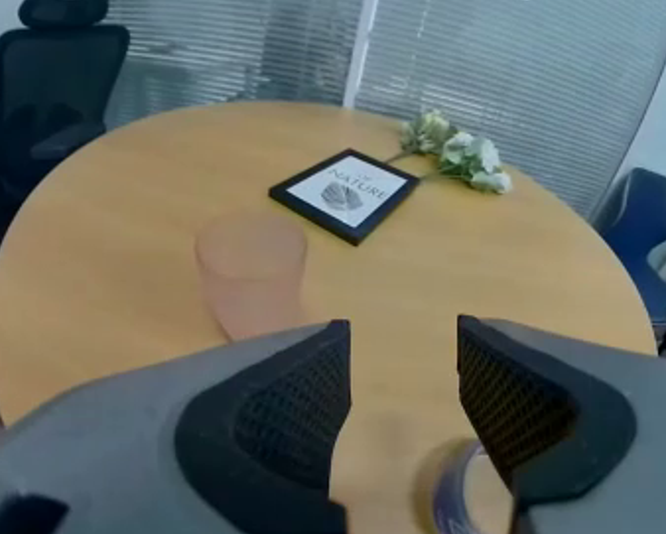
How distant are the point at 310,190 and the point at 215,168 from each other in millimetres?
161

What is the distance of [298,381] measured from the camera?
0.308 feet

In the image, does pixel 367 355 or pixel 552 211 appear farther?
pixel 552 211

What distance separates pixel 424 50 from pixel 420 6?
0.423 ft

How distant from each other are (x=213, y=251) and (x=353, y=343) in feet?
0.466

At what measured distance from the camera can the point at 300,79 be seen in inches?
31.57

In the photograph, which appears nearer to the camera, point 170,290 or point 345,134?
point 170,290

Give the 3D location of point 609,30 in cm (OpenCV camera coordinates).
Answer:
(86.0, -68.6, 47.5)

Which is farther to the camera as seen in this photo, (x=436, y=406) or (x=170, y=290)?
(x=170, y=290)

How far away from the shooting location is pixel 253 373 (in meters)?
0.087

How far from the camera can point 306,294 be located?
31.1cm

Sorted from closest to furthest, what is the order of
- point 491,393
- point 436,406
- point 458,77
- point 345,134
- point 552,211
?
1. point 491,393
2. point 436,406
3. point 552,211
4. point 345,134
5. point 458,77

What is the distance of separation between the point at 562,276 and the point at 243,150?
0.566 metres

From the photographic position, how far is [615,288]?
0.355 meters

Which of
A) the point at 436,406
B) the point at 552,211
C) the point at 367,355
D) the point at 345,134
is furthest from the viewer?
the point at 345,134

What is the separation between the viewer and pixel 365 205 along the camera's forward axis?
1.354 feet

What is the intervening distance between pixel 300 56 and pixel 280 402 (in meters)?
0.939

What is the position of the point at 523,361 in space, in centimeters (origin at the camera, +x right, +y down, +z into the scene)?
(4.9, 2.9, 7.3)

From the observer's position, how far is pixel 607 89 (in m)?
0.607

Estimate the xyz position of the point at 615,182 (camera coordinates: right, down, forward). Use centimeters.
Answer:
(109.2, -25.6, 81.3)

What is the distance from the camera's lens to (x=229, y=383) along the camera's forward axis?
8.1 centimetres

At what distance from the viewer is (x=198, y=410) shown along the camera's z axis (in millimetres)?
71

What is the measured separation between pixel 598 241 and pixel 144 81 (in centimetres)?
143.2
